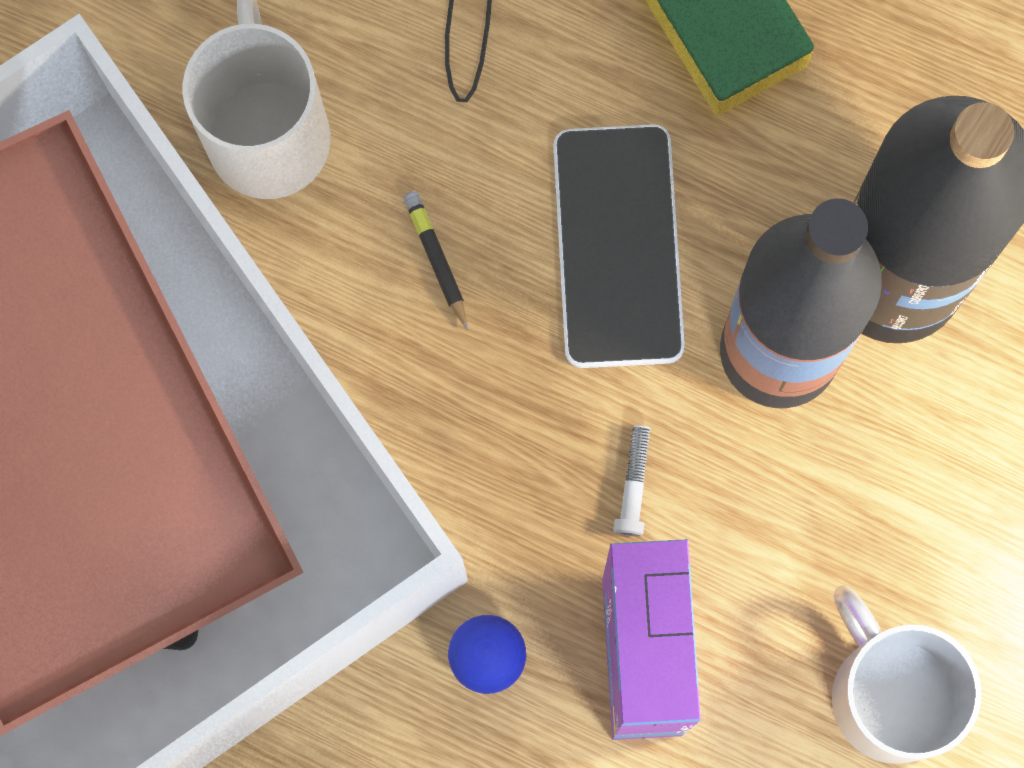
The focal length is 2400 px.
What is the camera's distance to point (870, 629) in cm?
140.8

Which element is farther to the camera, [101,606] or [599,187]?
[599,187]

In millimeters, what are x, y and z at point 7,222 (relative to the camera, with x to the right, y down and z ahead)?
(-293, -94, 1392)

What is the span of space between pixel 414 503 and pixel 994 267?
1.362 feet

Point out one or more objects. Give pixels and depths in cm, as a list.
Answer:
- phone (618, 246): 151.7 cm
- box (650, 640): 129.9 cm

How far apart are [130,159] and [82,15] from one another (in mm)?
104

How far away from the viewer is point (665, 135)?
153.1 centimetres

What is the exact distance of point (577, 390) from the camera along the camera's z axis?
4.947ft

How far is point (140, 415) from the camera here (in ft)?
4.629

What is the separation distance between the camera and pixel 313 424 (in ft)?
4.929

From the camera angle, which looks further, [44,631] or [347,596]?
[347,596]

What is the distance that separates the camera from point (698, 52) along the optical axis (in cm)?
151.2

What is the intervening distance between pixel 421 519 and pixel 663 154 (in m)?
0.310

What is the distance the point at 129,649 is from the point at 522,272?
34.4 cm

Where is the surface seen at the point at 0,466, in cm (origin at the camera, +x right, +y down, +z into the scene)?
(-29.6, 4.8, 138.7)

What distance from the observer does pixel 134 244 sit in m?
1.397

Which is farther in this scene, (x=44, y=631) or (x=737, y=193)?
(x=737, y=193)

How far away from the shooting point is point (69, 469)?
1.398 meters
